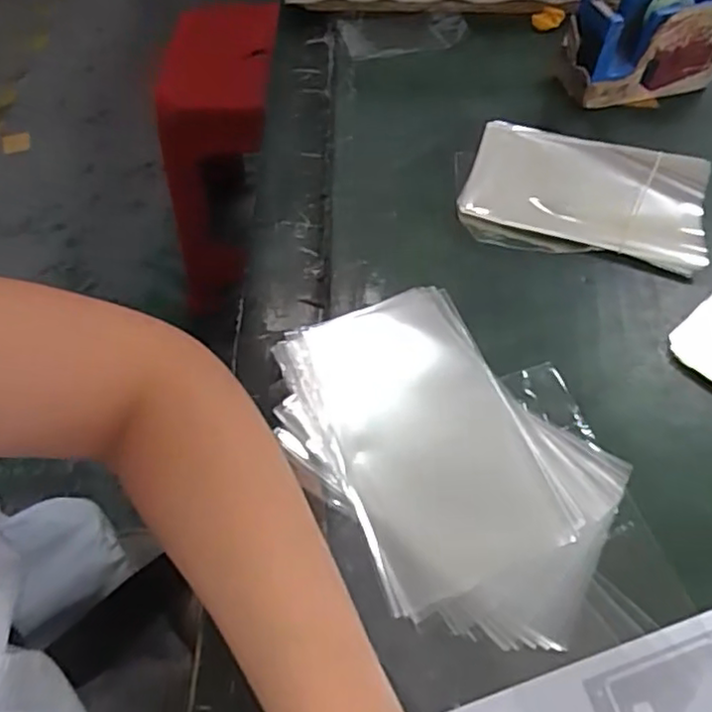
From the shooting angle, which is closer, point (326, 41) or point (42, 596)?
point (42, 596)

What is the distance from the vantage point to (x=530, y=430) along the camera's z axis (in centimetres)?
37.2

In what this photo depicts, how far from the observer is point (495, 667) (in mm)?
314

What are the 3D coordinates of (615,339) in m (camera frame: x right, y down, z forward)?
(0.161, -0.012, 0.395)

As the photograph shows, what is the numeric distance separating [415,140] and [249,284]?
17.6 centimetres

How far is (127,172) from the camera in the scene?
1.566 meters

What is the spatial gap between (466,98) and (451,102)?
0.053 feet

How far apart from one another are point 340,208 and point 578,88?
0.731ft

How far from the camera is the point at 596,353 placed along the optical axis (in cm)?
39.1

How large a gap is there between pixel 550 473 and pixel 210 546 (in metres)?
0.179

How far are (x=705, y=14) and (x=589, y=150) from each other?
0.466 ft

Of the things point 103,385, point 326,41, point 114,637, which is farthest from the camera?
point 326,41

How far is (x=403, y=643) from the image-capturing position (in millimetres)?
319

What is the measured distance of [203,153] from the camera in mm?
1010

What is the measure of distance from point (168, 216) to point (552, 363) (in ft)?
4.323

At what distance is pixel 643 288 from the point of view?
412mm

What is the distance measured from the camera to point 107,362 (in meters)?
0.308

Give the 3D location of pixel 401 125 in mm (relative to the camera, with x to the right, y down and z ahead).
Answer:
(37, -188, 505)

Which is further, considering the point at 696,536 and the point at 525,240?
the point at 525,240

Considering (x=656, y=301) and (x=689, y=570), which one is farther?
(x=656, y=301)

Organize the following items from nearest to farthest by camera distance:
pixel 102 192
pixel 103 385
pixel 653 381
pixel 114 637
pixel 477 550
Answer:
pixel 103 385 → pixel 477 550 → pixel 653 381 → pixel 114 637 → pixel 102 192

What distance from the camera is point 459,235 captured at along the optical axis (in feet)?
1.443

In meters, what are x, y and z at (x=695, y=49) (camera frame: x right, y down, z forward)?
(0.277, -0.250, 0.484)
